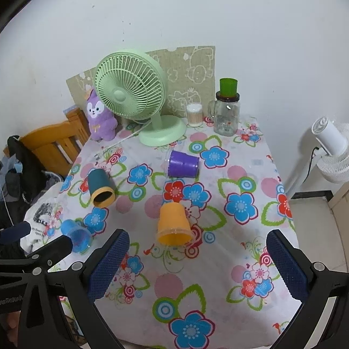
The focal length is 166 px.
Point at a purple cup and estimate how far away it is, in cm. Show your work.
Position in the image: (184, 164)
Opposite edges: (168, 163), (198, 167)
Apparent size = sqrt((198 - 168)^2 + (167 - 163)^2) = 30 px
Real size ≈ 7.3 cm
Distance from the camera = focal length * real size / apparent size = 166 * 7.3 / 30 = 40.4 cm
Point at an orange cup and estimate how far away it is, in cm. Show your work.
Position in the image: (173, 224)
Opposite edges: (157, 224), (189, 224)
Apparent size = 189 - 157 = 32 px
Real size ≈ 6.1 cm
Distance from the camera = focal length * real size / apparent size = 166 * 6.1 / 32 = 31.6 cm
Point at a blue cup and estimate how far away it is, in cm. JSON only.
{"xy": [76, 236], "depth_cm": 33.5}
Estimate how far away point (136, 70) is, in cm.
28.5
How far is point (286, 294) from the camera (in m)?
0.246
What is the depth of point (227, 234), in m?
0.340
